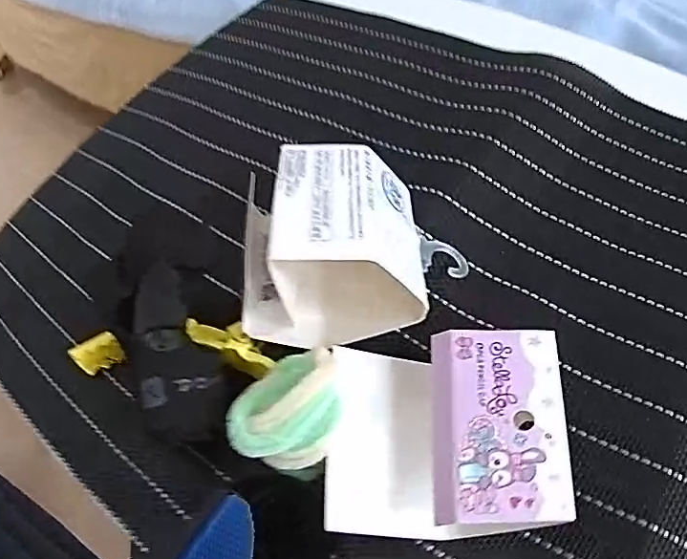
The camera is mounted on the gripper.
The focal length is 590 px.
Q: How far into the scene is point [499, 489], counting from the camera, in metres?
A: 0.155 m.
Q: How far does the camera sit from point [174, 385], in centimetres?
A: 18.4 cm.
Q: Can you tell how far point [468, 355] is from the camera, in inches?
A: 7.1 in.
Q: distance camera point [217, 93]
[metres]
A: 0.331 m.
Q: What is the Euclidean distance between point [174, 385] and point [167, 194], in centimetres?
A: 13.3 cm.
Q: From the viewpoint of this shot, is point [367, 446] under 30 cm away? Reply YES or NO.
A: YES.
